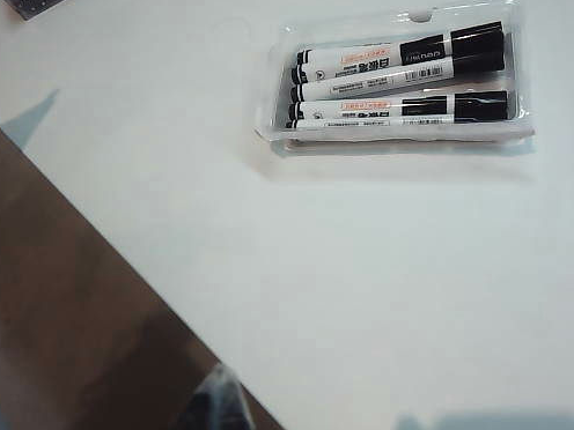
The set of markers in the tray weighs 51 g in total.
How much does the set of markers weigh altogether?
51 g
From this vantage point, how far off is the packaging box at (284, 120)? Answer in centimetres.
37.2 cm
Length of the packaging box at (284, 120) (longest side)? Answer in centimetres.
17.4 cm
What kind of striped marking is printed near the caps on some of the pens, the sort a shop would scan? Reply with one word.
Barcode
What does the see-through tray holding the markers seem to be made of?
Clear plastic
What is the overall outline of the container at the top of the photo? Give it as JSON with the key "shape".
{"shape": "rectangular"}
